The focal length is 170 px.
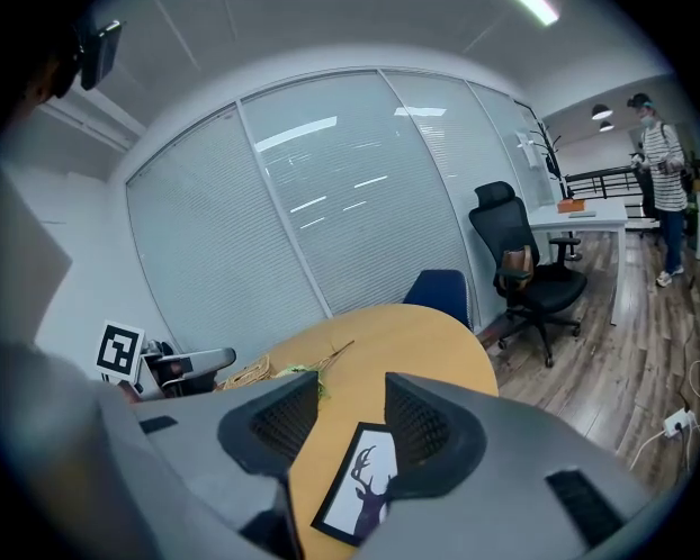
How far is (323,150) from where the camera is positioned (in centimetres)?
86.3

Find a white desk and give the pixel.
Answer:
(602, 216)

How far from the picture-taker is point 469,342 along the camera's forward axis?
350mm

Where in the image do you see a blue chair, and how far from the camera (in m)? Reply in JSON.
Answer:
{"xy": [439, 296], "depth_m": 0.693}

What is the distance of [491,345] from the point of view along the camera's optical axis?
3.362ft

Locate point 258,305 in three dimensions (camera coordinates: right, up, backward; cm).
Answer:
(-52.3, -14.2, -89.9)

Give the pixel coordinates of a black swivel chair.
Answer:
(523, 269)

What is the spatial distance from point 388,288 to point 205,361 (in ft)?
3.140

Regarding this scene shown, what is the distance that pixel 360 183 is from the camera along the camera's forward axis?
36.29 inches

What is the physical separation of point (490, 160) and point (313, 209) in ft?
5.239

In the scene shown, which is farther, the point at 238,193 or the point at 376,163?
the point at 376,163

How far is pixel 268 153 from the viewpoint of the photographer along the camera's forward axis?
81.3cm

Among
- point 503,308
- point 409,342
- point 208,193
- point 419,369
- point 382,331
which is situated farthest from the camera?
point 503,308

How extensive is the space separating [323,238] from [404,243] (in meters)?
0.489

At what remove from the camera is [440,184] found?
1008mm

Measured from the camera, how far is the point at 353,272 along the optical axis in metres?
0.975

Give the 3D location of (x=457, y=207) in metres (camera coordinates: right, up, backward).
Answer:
(0.766, 0.528, -1.047)

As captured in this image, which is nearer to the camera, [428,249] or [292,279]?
[292,279]

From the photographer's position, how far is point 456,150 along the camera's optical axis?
1.000 meters

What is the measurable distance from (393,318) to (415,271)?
0.508 metres
